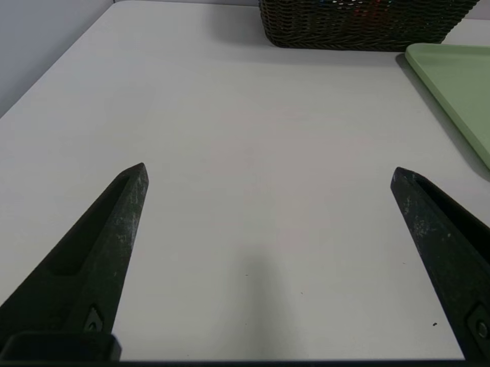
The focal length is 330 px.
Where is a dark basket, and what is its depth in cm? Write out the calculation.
Pixel: (335, 24)
Edges: (263, 25), (455, 25)
Size in pixels = 455 - 263 = 192 px
Actual size ~ 24.2 cm
Depth = focal length * actual size / size in pixels = 330 * 24.2 / 192 = 41.6 cm
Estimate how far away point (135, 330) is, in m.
0.169
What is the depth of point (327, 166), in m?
0.268
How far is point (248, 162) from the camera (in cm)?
26.8
